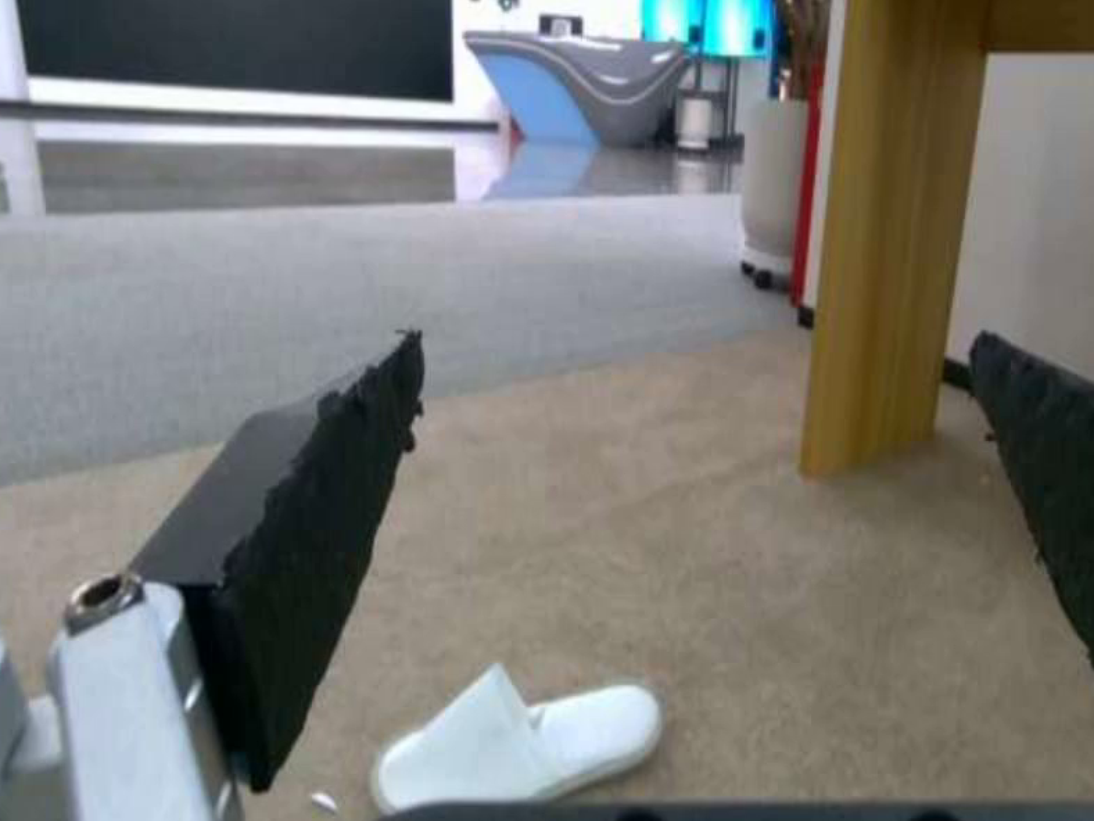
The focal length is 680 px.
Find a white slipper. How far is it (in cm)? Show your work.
Location: (490, 746)
Opposite edges: (388, 744), (662, 719)
Size in the image = √((662 - 388)² + (744 - 719)²) = 275 px
Actual size ≈ 25.3 cm
Depth = focal length × actual size / size in the image = 680 × 25.3 / 275 = 62.6 cm
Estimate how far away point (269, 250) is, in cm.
228.8
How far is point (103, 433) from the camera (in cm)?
112.4
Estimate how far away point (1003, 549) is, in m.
1.010
